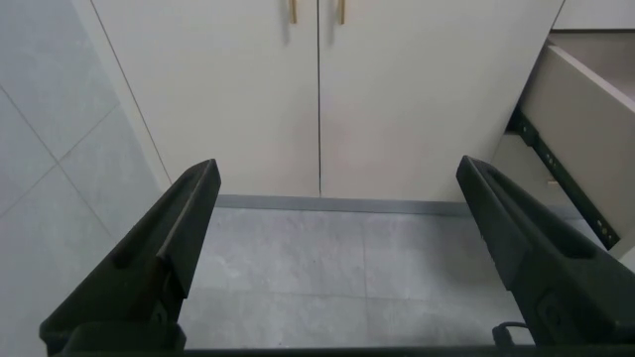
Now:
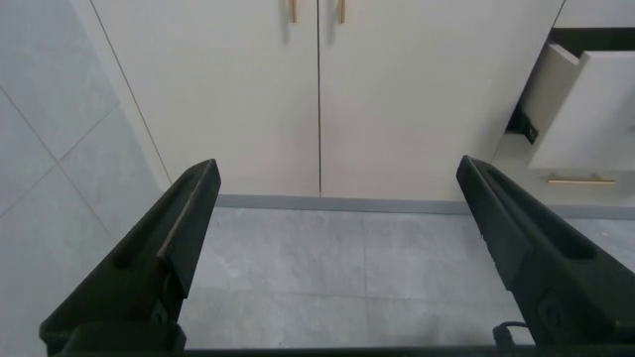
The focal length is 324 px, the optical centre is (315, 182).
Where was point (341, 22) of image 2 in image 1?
[341, 23]
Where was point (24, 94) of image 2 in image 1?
[24, 94]
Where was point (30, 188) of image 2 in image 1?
[30, 189]
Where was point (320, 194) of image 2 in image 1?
[320, 195]
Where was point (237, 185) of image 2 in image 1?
[237, 185]
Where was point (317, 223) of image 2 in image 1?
[316, 224]
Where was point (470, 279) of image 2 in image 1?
[470, 279]
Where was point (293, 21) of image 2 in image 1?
[293, 22]
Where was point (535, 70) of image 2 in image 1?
[534, 72]
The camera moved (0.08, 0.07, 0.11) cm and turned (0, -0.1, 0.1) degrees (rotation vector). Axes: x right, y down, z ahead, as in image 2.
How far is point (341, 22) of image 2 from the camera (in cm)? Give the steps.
Same point in image 1: (341, 23)
Lens distortion: small
Without the rotation = (341, 23) rotated by (0, 0.1, -0.1) degrees = (341, 23)
Disparity in y = 23 - 22 = 1 px, too small to triangulate
Depth ≈ 55.1 cm
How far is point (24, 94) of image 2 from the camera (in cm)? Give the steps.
Same point in image 1: (24, 94)
Lens distortion: small
Without the rotation = (24, 94) rotated by (0, 0.1, -0.1) degrees = (25, 95)
Disparity in x = 25 - 24 = 1 px, too small to triangulate
Depth ≈ 49.7 cm
